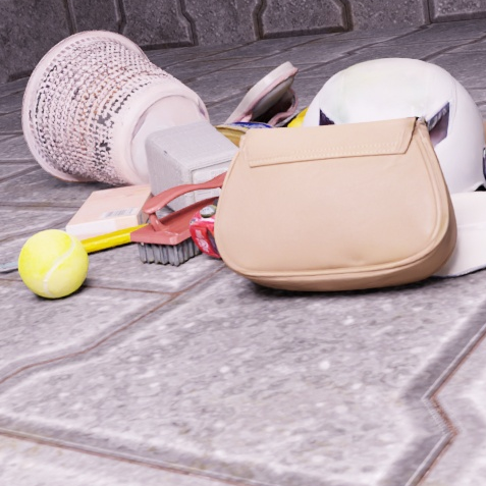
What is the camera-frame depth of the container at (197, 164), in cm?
112.3
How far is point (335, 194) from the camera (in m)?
0.764
